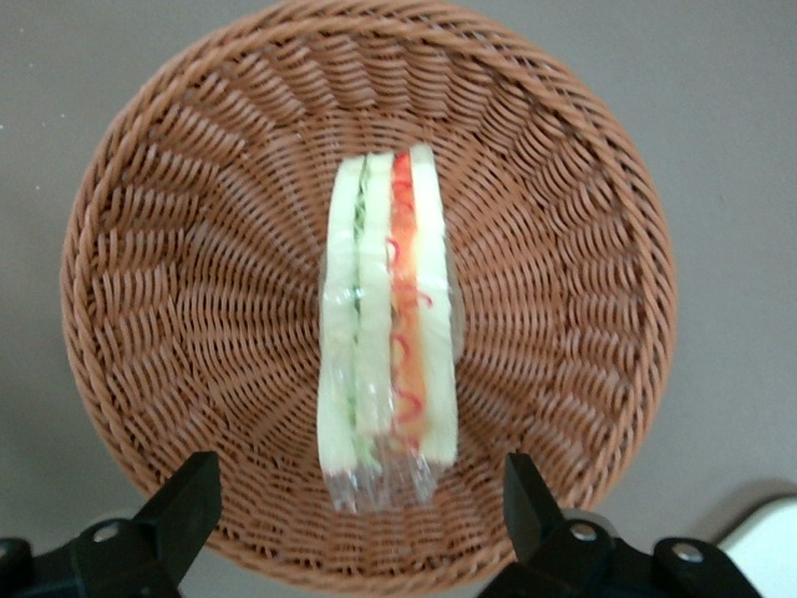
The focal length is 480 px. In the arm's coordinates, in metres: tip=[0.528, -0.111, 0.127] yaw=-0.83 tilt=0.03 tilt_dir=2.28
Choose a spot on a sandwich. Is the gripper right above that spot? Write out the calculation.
Sandwich: at (386, 324)
Spot straight below the gripper: (366, 460)
Gap right in the image ≈ 0.006 m
Gap up in the image ≈ 0.042 m
Image right, in the arm's axes = (cos(yaw), sin(yaw)) = (cos(-0.83), sin(-0.83)) = (0.675, -0.738)
Image up, in the arm's axes = (-sin(yaw), cos(yaw)) = (0.738, 0.675)
Move = gap right × image right + gap up × image up = 0.006 × (0.675, -0.738) + 0.042 × (0.738, 0.675) = (0.035, 0.024) m
New position = tip + move = (0.528, -0.111) + (0.035, 0.024) = (0.563, -0.087) m
Length of the move = √(0.035² + 0.024²) = 0.042 m
Lined up (within 0.02 m)? 0.042 ≥ 0.02, so no
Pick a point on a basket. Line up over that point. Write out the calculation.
Basket: at (162, 248)
Spot straight below the gripper: (366, 460)
Gap right in the image ≈ -0.120 m
Gap up in the image ≈ 0.068 m
Image right, in the arm's axes = (cos(yaw), sin(yaw)) = (cos(-0.83), sin(-0.83)) = (0.675, -0.738)
Image up, in the arm's axes = (-sin(yaw), cos(yaw)) = (0.738, 0.675)
Move = gap right × image right + gap up × image up = -0.120 × (0.675, -0.738) + 0.068 × (0.738, 0.675) = (-0.031, 0.134) m
New position = tip + move = (0.528, -0.111) + (-0.031, 0.134) = (0.497, 0.023) m
Length of the move = √((-0.031)² + 0.134²) = 0.138 m
Lined up before the move (within 0.02 m)? 0.138 ≥ 0.02, so no
